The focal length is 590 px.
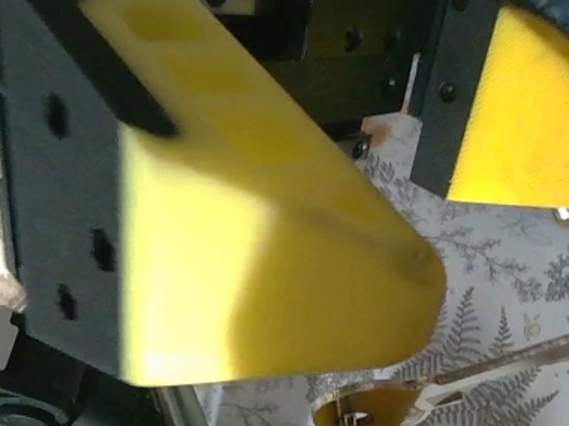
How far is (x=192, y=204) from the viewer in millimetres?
63

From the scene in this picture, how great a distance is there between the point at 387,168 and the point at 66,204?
0.466 metres

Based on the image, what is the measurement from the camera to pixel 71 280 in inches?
3.21

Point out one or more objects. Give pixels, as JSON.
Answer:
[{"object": "key", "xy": [505, 362]}]

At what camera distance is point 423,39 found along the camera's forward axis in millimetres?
170

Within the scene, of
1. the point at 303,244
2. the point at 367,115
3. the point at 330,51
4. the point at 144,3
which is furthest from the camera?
the point at 367,115

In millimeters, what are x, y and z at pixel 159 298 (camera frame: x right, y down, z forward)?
(-14, 10, 67)

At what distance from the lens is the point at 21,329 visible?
0.444 metres

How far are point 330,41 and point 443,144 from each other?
5.2 centimetres

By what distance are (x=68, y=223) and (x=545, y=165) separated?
4.97 inches

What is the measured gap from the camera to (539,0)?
41.3 centimetres

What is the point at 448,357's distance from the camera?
0.386 metres

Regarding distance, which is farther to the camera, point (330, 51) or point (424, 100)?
point (424, 100)

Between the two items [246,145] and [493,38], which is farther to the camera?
[493,38]

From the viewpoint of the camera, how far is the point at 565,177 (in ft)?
0.496

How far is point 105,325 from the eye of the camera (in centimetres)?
7.6

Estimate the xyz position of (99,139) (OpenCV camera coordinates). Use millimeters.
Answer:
(-20, -8, 67)

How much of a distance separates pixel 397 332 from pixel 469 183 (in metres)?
0.115
